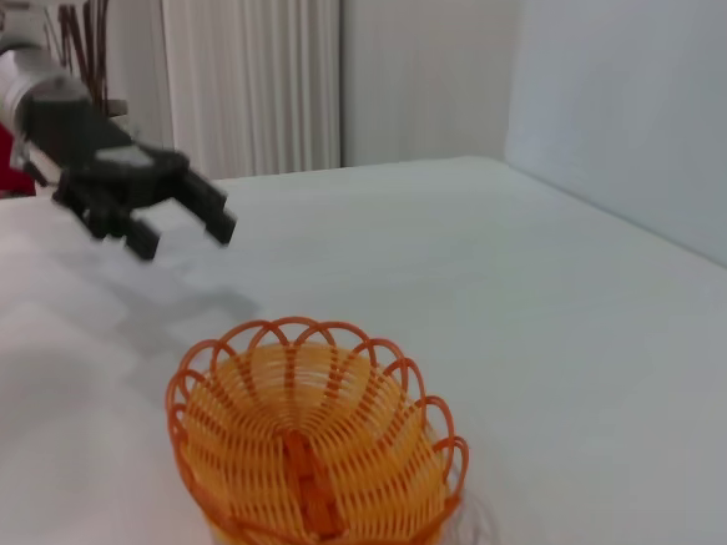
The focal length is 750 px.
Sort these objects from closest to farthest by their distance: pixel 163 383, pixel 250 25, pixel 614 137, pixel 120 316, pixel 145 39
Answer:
pixel 163 383, pixel 120 316, pixel 614 137, pixel 250 25, pixel 145 39

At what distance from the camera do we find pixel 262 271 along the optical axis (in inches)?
23.96

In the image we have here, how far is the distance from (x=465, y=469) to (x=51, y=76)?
1.185 ft

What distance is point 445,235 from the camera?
0.685 meters

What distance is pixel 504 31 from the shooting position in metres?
1.130

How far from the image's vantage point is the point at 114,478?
37.1 centimetres

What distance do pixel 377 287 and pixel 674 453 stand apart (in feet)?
0.832

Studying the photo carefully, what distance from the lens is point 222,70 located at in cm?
178.3

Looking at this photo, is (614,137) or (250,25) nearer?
(614,137)

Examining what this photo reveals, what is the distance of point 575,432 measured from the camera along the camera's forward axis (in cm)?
40.6

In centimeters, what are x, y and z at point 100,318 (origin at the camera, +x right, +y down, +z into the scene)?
(-18.4, 3.2, 53.0)

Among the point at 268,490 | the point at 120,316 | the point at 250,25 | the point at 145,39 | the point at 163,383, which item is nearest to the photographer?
the point at 268,490

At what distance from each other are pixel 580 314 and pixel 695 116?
0.221 meters

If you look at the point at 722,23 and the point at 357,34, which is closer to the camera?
the point at 722,23

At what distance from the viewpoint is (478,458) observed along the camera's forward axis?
38.4cm

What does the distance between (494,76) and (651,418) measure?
853 mm

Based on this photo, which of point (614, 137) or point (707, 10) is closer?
point (707, 10)

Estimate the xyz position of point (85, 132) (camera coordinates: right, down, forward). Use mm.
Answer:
(-175, -88, 476)

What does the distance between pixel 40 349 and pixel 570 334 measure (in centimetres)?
34.8

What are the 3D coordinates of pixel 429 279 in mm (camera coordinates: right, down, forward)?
(52, 6, 592)

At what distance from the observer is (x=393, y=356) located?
18.78 inches

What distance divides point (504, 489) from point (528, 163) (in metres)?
0.572

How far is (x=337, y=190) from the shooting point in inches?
32.18
